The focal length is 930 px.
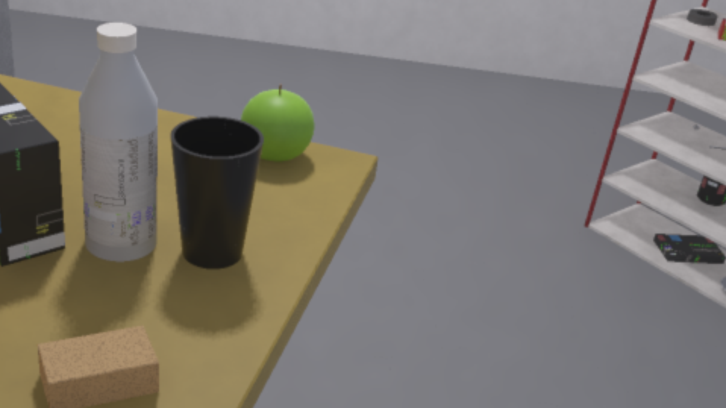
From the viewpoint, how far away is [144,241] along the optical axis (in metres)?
0.773

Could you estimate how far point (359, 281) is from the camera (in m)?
2.194

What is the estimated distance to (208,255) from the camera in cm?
76.7

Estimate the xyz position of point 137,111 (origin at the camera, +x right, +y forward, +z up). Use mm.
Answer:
(-175, 708, 72)

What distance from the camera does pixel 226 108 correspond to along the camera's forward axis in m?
2.922

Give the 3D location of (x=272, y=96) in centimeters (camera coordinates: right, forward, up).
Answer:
(-9.1, 92.6, 10.8)

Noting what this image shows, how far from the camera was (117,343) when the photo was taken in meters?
0.636

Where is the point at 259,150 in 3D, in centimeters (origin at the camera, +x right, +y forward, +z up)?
(-8.3, 73.8, 4.2)

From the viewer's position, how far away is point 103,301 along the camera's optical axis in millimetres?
720

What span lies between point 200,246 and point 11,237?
156 millimetres

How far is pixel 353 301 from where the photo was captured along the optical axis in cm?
212.3

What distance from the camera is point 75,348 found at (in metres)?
0.626

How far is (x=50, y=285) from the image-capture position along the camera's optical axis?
72.8cm
